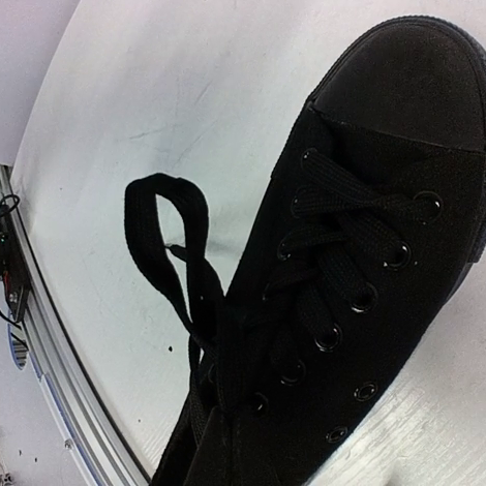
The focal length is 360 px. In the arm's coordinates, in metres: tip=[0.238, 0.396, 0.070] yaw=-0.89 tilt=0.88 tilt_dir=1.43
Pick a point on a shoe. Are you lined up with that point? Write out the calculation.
Shoe: at (377, 211)
Where the gripper would land if lowered vertically: (276, 400)
Gap right in the picture ≈ 0.034 m
Gap up in the picture ≈ 0.059 m
Picture right, in the arm's axes = (cos(yaw), sin(yaw)) = (cos(-0.89), sin(-0.89)) = (0.629, -0.777)
Picture up, in the arm's axes = (-sin(yaw), cos(yaw)) = (0.777, 0.629)
Move = gap right * picture right + gap up * picture up = 0.034 * (0.629, -0.777) + 0.059 * (0.777, 0.629) = (0.067, 0.011) m
Target = tip + move = (0.238, 0.396) + (0.067, 0.011) = (0.305, 0.407) m
Length of the move = sqrt(0.067^2 + 0.011^2) = 0.068 m
Lined up (within 0.02 m)? 0.068 >= 0.02, so no
